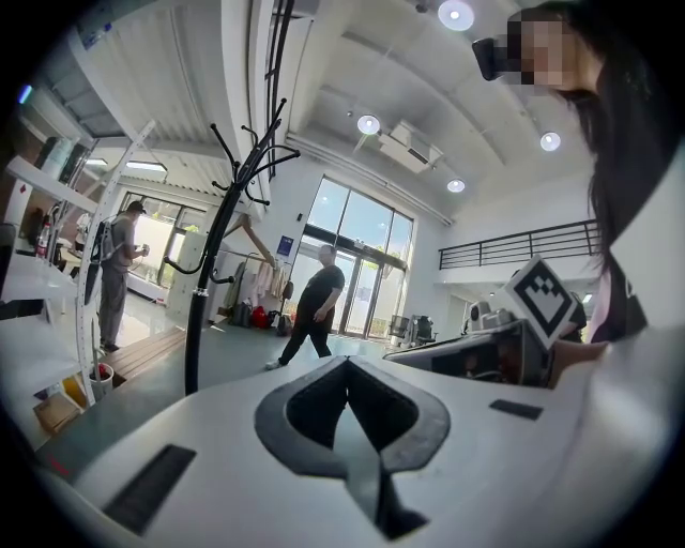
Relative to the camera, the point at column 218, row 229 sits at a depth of 446 mm.
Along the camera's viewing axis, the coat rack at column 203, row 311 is 442 mm out.
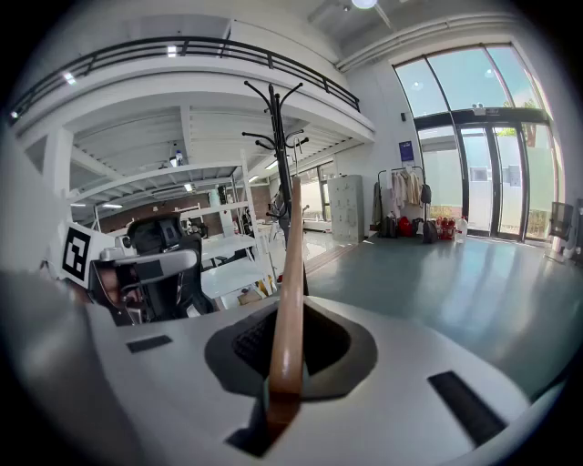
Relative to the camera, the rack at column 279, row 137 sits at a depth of 579 mm.
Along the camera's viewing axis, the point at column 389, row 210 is 2948 mm out.
